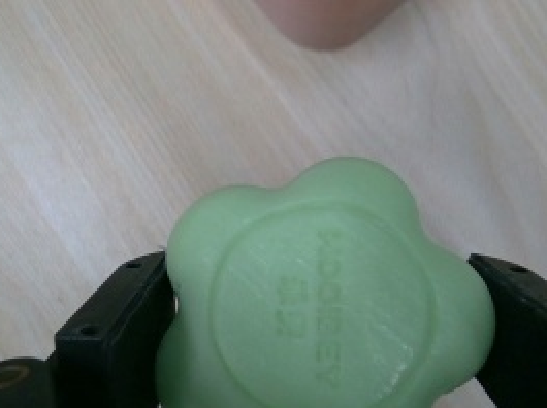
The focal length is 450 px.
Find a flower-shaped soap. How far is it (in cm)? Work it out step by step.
Position in the image: (331, 330)
Endpoints: (168, 259), (471, 374)
Size in pixels = sqrt((471 - 168)^2 + (374 - 259)^2) = 324 px
Real size: about 5.5 cm
Depth = focal length * real size / size in pixels = 450 * 5.5 / 324 = 7.6 cm
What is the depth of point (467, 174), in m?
0.162
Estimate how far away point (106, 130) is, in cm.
16.0
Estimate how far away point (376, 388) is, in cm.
7.0
